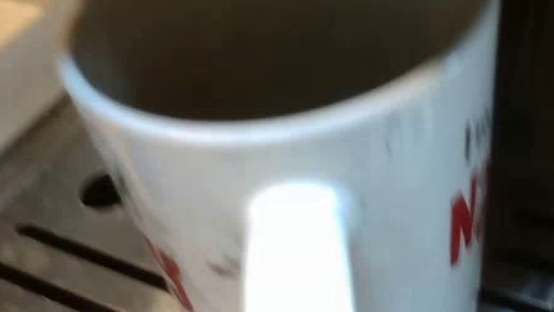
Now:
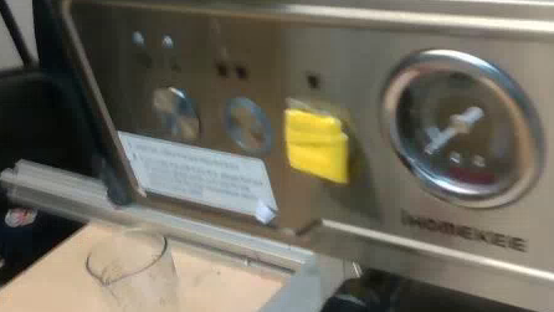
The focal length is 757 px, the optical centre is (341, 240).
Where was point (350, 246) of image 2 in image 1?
out of view
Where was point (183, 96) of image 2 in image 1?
out of view
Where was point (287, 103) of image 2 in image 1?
out of view
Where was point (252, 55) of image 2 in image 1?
out of view
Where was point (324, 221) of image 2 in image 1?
out of view
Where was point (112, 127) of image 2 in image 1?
out of view
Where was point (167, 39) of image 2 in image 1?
out of view
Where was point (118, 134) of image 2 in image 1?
out of view
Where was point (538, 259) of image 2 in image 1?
out of view
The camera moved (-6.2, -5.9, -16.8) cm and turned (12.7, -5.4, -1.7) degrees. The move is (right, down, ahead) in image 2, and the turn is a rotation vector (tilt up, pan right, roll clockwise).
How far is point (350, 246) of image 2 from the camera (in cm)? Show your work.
In image 1: out of view, so can't triangulate
Depth by eye ~ 25.2 cm
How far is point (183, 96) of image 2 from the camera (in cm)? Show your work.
In image 1: out of view, so can't triangulate
Depth by eye ~ 25.3 cm
